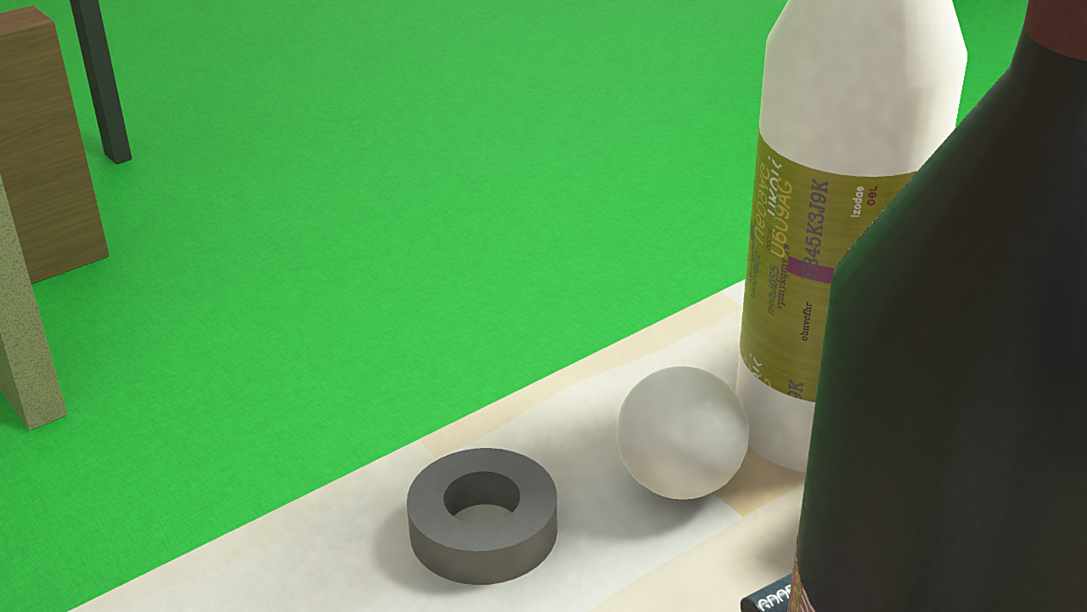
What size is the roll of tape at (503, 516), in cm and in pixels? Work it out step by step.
Actual size ≈ 6.1 cm
Edge pixels: (408, 516), (556, 516)
Size in pixels = 556 − 408 = 148 px
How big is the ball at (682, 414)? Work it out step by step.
Actual size ≈ 5.5 cm
Edge pixels: (682, 366), (682, 499)
Size in pixels = 499 − 366 = 133 px
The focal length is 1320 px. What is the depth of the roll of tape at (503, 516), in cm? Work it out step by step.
Depth = focal length × actual size ÷ size in pixels = 1320 × 6.1 ÷ 148 = 54.4 cm
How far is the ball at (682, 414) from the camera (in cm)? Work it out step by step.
Depth = focal length × actual size ÷ size in pixels = 1320 × 5.5 ÷ 133 = 54.6 cm
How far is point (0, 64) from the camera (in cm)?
205.4
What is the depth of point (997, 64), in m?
2.951
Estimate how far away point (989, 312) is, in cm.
24.8
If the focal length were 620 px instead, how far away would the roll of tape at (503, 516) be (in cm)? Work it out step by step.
Depth = focal length × actual size ÷ size in pixels = 620 × 6.1 ÷ 148 = 25.6 cm
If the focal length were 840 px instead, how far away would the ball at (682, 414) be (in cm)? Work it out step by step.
Depth = focal length × actual size ÷ size in pixels = 840 × 5.5 ÷ 133 = 34.7 cm
